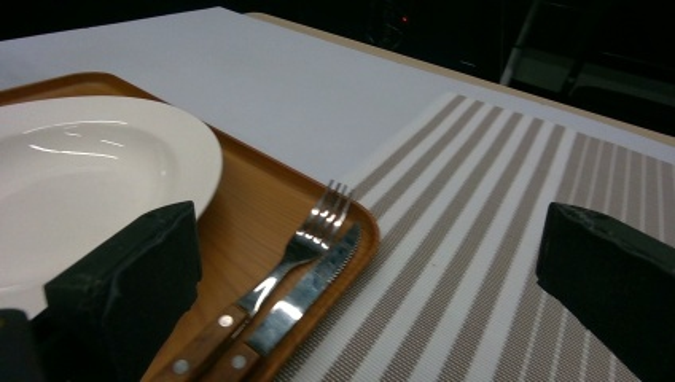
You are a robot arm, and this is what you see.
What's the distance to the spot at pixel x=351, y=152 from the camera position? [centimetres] 32 cm
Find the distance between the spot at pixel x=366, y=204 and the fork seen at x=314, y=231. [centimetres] 5 cm
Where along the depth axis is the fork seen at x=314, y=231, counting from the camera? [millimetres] 228 mm
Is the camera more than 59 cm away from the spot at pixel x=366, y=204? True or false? false
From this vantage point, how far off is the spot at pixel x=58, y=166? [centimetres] 26 cm
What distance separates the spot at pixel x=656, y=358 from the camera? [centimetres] 6 cm
